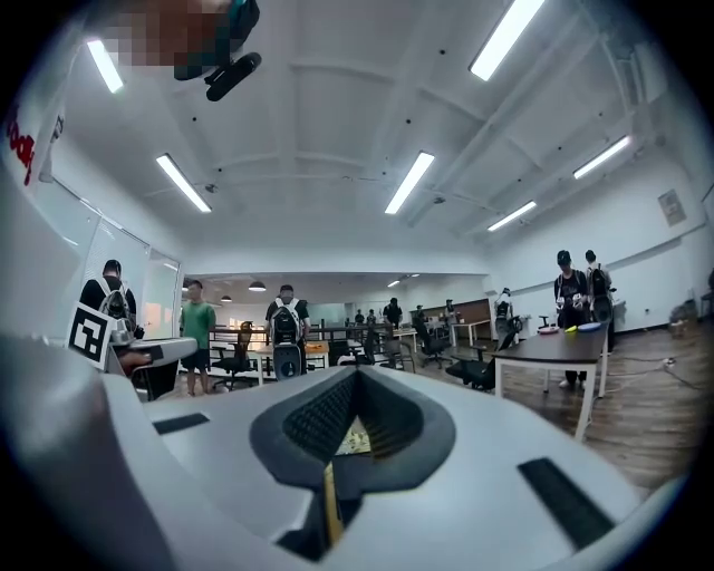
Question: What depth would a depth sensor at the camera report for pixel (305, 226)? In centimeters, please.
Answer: 347 cm

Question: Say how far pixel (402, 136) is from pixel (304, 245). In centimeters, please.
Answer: 265 cm

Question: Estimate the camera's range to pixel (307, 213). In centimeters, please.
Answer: 354 cm

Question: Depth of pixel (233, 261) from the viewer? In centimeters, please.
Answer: 302 cm

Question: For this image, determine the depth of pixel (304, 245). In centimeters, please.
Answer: 338 cm

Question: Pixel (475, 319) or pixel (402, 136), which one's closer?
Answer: Pixel (402, 136)

